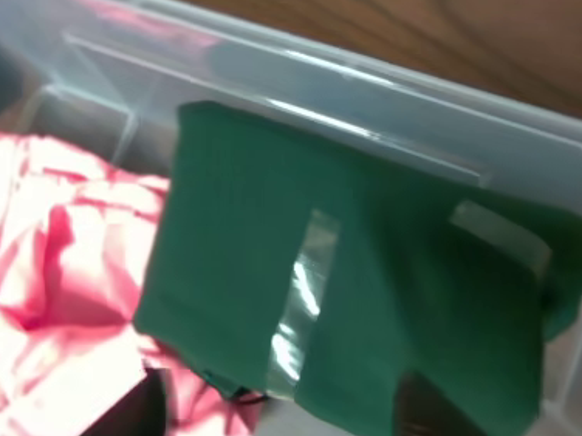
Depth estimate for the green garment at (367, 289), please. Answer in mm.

Approx. 194 mm

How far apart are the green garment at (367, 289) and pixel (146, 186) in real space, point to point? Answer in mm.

Approx. 140 mm

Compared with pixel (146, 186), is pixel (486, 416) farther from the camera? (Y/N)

N

